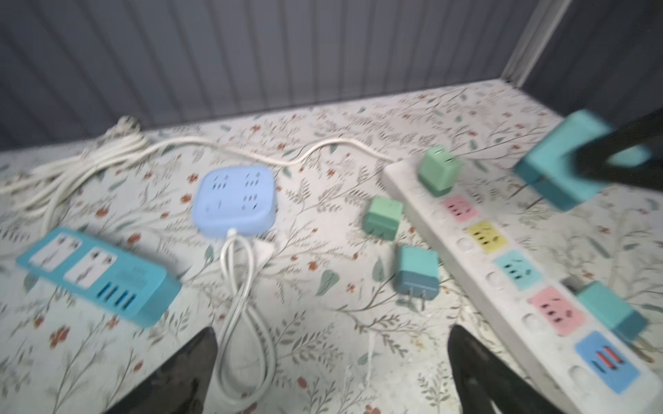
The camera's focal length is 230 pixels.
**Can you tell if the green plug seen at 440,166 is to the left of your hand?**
no

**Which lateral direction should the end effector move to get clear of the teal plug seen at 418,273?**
left

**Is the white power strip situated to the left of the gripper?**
no

